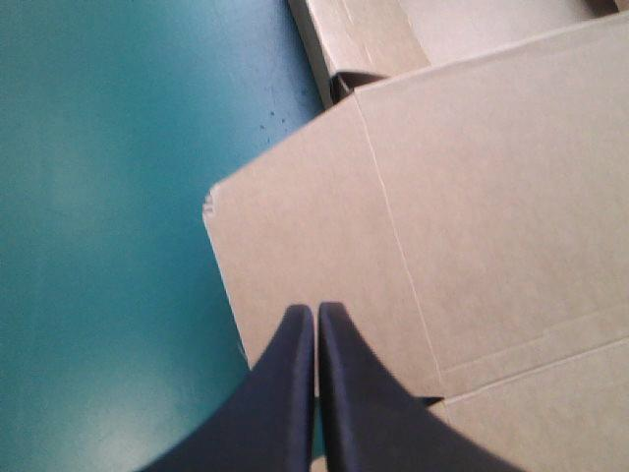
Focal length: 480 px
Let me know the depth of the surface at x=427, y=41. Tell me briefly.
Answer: 14.6in.
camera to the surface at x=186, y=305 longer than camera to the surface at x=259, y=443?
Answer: yes
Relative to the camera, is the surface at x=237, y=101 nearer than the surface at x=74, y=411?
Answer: no
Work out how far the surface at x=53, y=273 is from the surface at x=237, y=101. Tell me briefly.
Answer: About 7.0in, straight-line.
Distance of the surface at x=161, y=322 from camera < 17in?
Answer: yes
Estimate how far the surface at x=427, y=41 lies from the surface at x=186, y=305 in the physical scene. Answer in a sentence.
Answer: My estimate is 10.3in.
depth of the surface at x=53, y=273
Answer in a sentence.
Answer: The camera is 13.3in from the surface at x=53, y=273.
